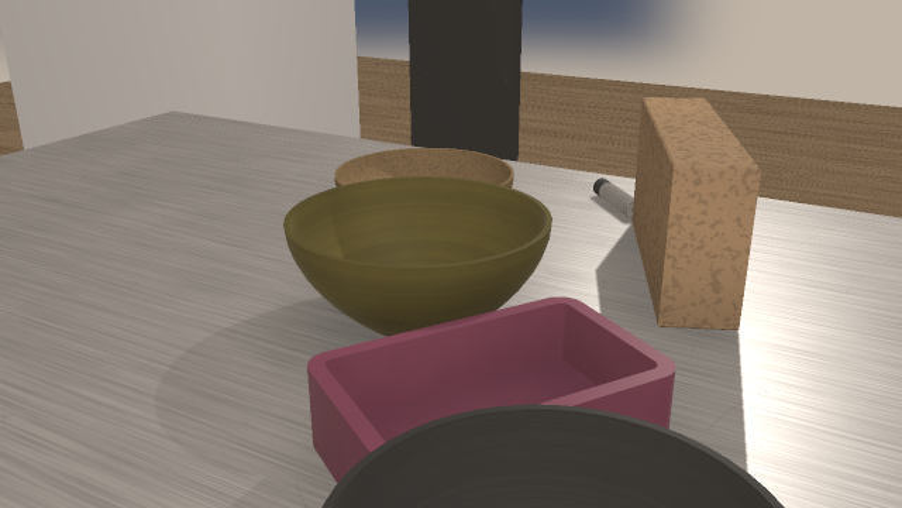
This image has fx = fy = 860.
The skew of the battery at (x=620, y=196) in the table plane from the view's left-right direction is 75 deg.
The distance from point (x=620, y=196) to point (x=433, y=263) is 139 millimeters.
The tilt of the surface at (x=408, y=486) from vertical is 18 deg.
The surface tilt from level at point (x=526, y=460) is 71 deg.
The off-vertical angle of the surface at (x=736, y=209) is 0 deg.
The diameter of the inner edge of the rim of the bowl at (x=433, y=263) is 104 millimeters.
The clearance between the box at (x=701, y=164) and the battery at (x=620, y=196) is 4 millimeters.
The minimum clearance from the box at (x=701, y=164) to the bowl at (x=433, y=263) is 45 millimeters.
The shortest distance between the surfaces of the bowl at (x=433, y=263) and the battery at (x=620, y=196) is 110 millimeters.
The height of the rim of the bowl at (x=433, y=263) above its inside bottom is 41 millimeters.
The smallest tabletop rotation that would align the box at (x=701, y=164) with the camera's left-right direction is 84 deg.
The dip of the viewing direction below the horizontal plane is 22 deg.
